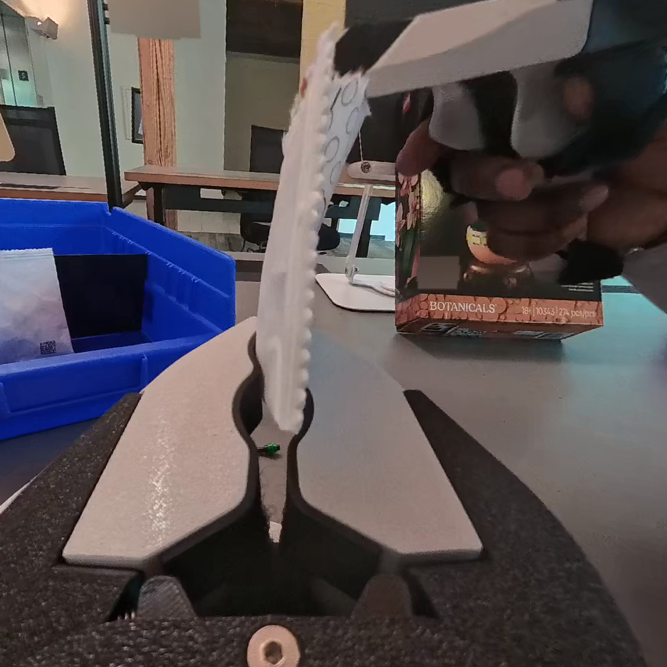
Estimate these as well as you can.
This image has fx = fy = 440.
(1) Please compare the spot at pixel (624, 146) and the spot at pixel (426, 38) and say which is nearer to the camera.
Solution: spot at pixel (426, 38)
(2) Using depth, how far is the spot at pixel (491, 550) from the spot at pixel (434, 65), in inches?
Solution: 4.4
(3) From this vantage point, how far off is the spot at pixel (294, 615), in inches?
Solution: 6.5
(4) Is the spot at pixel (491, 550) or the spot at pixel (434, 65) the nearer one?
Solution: spot at pixel (491, 550)
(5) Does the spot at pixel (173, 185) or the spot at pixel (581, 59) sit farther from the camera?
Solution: spot at pixel (173, 185)
